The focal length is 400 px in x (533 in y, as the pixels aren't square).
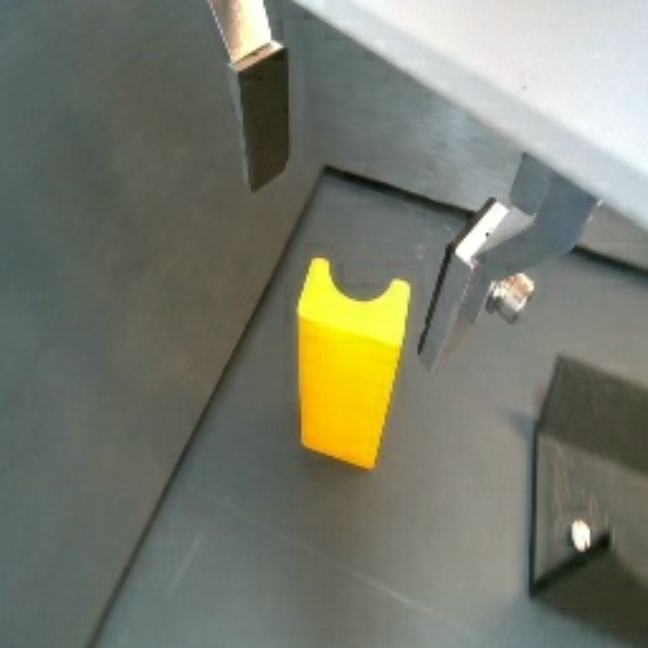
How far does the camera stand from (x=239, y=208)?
29.9 cm

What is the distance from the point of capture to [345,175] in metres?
0.385

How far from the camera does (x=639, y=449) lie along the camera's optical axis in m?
0.240

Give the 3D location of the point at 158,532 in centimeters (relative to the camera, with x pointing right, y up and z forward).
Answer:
(-9.2, -9.0, 22.8)

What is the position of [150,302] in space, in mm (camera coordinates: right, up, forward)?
(-101, 11, 241)

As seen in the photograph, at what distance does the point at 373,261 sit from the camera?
0.333 metres

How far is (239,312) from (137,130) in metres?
0.110

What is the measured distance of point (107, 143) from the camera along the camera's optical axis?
23.5 centimetres

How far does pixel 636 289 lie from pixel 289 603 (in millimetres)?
327

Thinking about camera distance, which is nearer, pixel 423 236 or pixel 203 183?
pixel 203 183

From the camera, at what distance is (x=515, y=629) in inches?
8.20

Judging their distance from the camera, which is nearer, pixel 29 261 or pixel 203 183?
pixel 29 261

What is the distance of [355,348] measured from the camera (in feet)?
0.589

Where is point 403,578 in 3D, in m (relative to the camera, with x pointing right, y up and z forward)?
(0.049, -0.105, 0.219)

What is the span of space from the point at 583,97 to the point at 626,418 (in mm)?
242

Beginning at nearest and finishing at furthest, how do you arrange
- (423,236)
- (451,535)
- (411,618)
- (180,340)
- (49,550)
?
(49,550) → (411,618) → (451,535) → (180,340) → (423,236)

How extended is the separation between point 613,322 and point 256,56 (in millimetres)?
315

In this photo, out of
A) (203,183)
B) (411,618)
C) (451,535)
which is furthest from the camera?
(203,183)

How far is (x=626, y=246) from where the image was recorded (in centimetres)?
32.3

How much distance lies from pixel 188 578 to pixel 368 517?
0.344ft

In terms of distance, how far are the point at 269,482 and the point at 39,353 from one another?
0.442 ft

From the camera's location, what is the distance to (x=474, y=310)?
113 millimetres

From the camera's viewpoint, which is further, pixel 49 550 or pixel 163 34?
pixel 163 34
